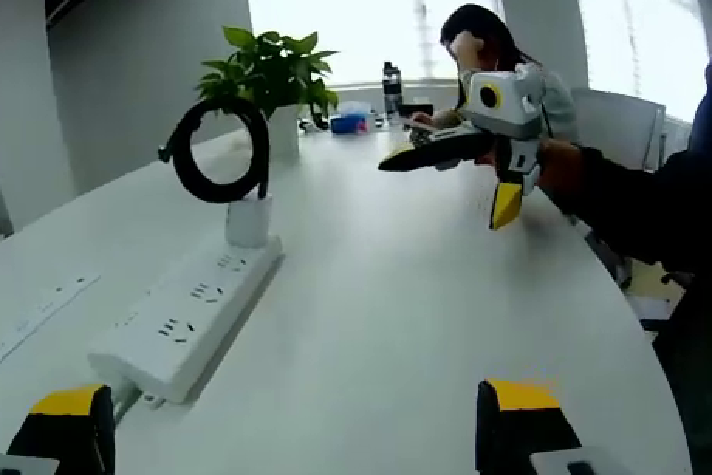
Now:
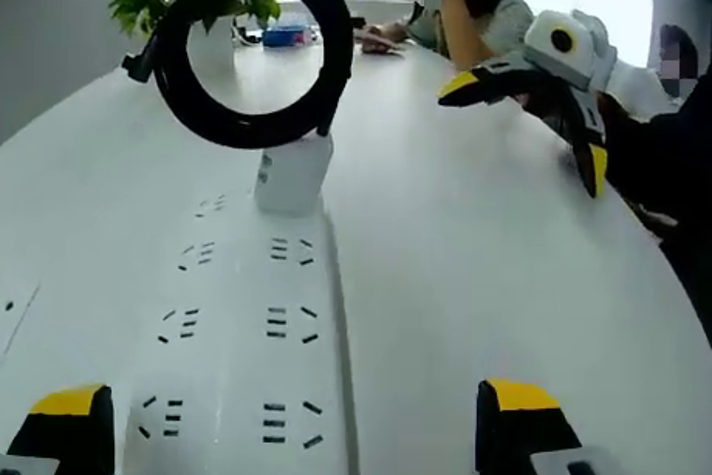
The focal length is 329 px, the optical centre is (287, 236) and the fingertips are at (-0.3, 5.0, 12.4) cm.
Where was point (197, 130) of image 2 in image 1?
[193, 193]
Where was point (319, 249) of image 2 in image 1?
[251, 265]
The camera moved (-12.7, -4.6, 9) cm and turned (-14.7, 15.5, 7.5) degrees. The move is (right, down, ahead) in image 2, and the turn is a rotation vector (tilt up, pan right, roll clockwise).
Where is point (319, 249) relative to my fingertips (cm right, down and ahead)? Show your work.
In image 1: (251, 265)
Lens distortion: small
Corrected for the turn = (251, 265) rotated by (14.7, -15.5, -7.5) degrees = (154, 190)
Disparity in x = 154 - 319 = -165 px
Pixels from centre = 154 - 287 = -133 px
Depth = (focal length × move right - pixels from centre × move ahead) / disparity = (329 × (-12.7) - (-133) × 9) / (-165) = (-4178.3 - (-1197)) / (-165) = -2981.3 / (-165) = 18.1 cm
Right of the camera = (x - centre x) × depth / focal length = (319 - 287) × 18.1 / 329 = 1.8 cm
Down from the camera = (y - centre y) × depth / focal length = (249 - 236) × 18.1 / 329 = 0.7 cm
Offset = (right, down, depth) - fingertips = (1.8, 0.7, 18.1) - (-0.3, 5.0, 12.4) = (2.1, -4.3, 5.7) cm
If I closed now, would that point be between the fingertips? no
